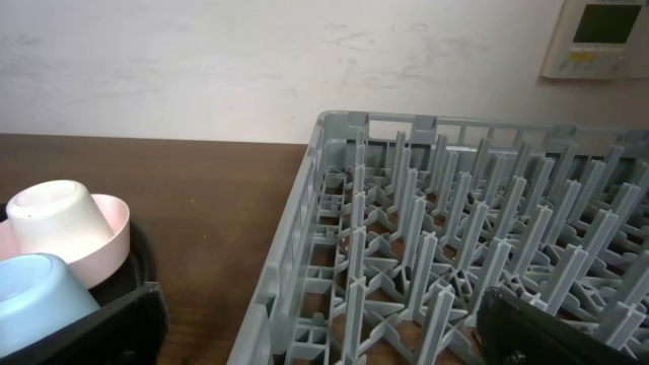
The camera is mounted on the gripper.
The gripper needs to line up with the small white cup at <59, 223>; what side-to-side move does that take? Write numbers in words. Nine inches left.
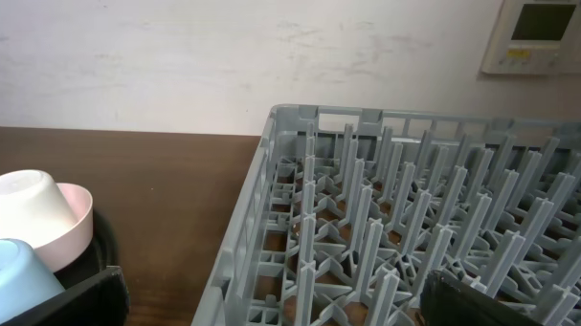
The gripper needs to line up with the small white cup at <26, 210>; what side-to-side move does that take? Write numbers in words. Nine inches left.
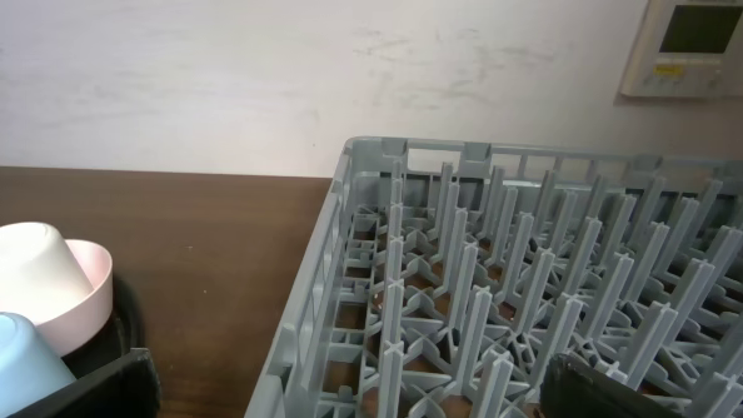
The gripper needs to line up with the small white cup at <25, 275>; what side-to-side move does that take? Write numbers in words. Nine inches left.
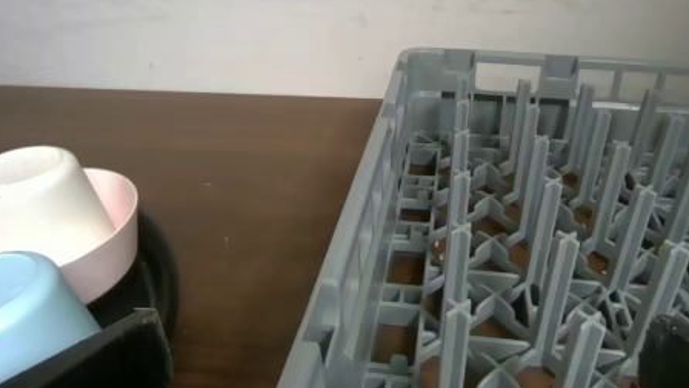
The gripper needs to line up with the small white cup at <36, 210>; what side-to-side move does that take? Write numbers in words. Eight inches left.
